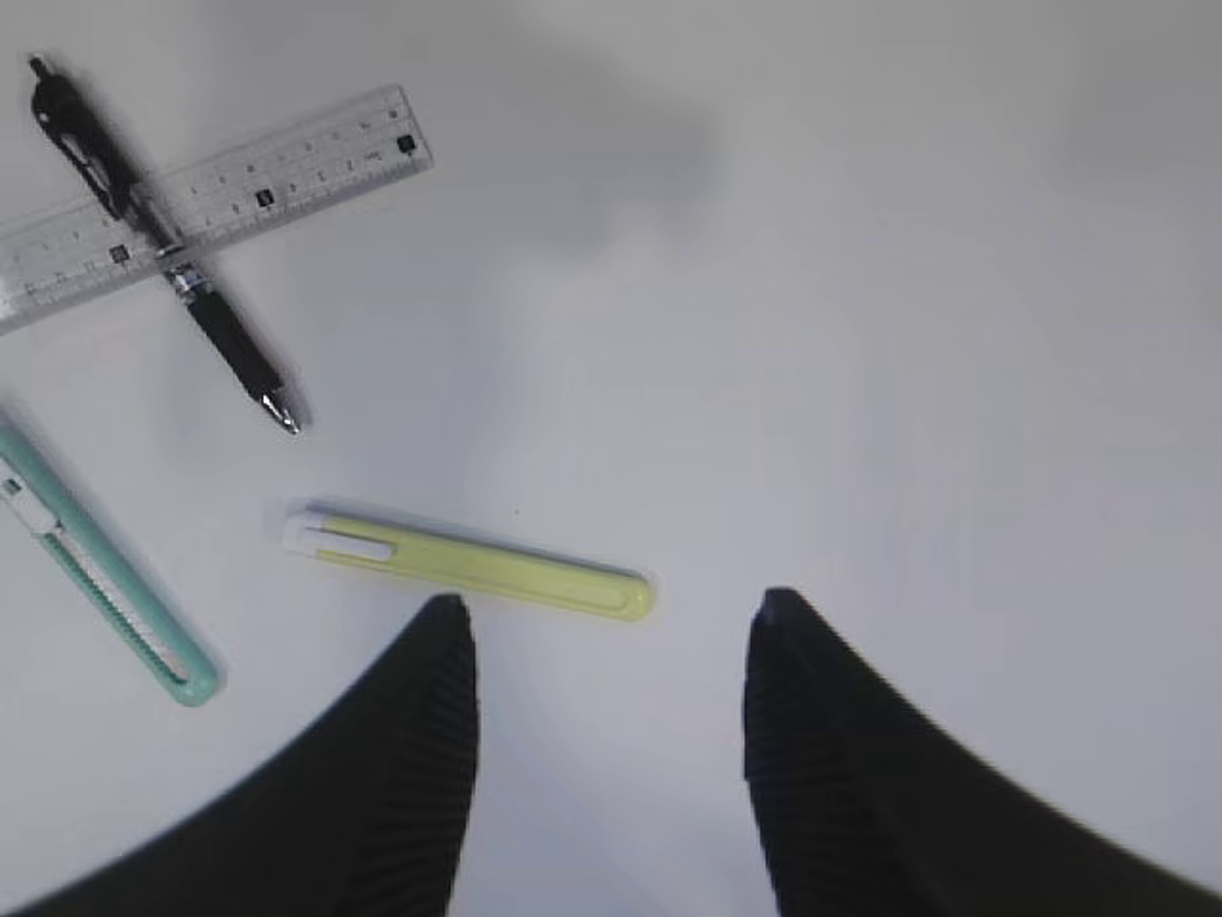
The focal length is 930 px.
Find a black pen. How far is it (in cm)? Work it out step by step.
Position in the image: (73, 128)
Endpoints: (39, 81), (297, 431)
Span in the image = √((297 - 39)² + (431 - 81)²) = 435 px
Actual span ≈ 13.9 cm
Depth = focal length × actual span / span in the image = 930 × 13.9 / 435 = 29.7 cm
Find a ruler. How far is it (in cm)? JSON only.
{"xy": [69, 256], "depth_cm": 30.7}
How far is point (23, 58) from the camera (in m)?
0.313
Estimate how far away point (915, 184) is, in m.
0.320
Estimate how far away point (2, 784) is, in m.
0.339
